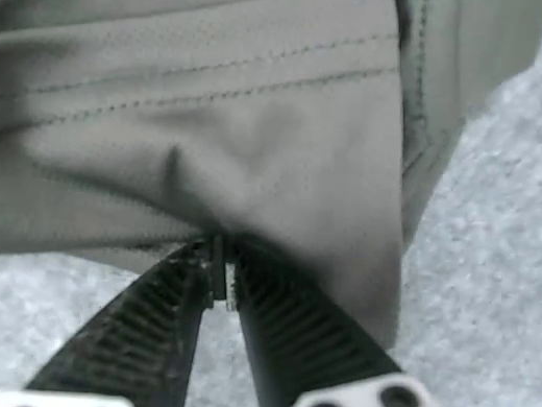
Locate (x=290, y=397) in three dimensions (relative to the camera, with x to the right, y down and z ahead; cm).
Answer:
(0.3, 3.3, 8.2)

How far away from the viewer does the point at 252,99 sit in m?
0.113

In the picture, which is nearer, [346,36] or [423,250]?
[346,36]

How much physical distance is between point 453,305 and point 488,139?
0.049 m

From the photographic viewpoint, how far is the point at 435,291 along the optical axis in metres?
0.138

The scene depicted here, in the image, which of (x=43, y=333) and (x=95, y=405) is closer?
(x=95, y=405)

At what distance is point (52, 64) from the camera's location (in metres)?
0.108

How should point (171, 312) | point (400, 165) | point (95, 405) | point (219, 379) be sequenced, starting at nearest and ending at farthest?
point (95, 405)
point (171, 312)
point (400, 165)
point (219, 379)

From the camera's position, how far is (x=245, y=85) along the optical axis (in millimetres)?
111

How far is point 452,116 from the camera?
4.60 inches

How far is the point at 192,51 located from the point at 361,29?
0.040 meters

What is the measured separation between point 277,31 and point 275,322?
0.215 ft

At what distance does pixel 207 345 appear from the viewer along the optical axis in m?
0.142

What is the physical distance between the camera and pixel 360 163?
0.121 metres

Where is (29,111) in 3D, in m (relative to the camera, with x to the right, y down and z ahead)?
(-0.058, -0.022, 0.112)

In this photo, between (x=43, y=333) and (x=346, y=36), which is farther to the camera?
(x=43, y=333)

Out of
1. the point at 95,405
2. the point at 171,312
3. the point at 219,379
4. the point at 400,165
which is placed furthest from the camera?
the point at 219,379

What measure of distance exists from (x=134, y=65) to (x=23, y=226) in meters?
0.051

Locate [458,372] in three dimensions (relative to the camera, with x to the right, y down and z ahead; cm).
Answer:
(5.8, 5.2, 15.0)

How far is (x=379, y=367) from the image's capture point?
0.288ft

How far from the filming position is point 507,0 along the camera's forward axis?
4.18 inches

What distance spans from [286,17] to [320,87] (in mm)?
18

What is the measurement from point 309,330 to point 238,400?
0.215 ft
